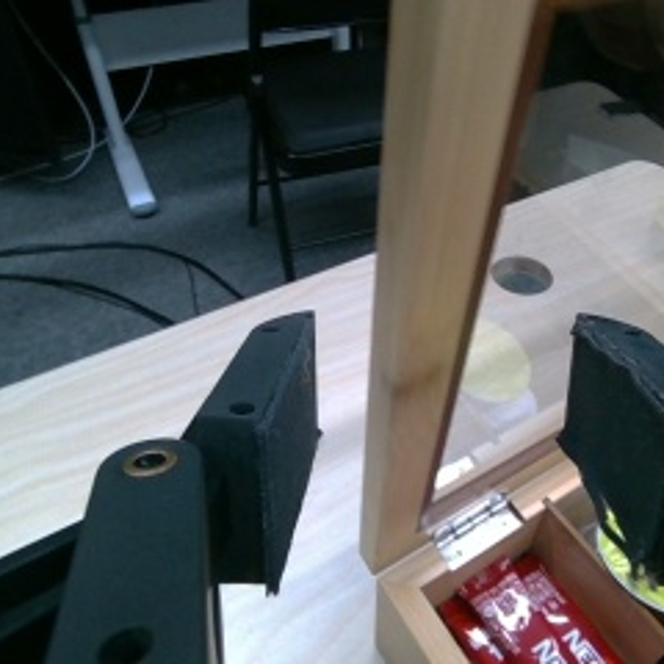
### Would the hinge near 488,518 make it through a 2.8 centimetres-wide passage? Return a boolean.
True

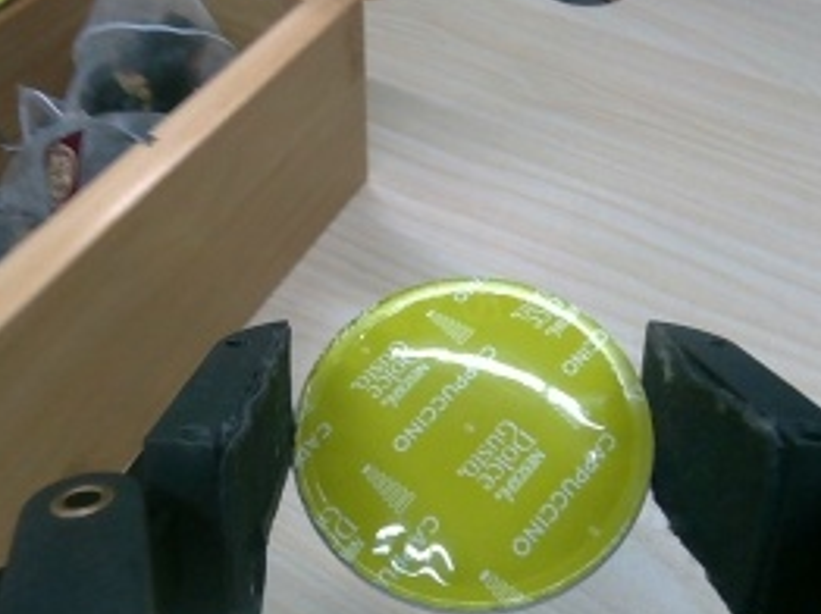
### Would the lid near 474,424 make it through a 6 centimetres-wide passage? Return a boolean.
True

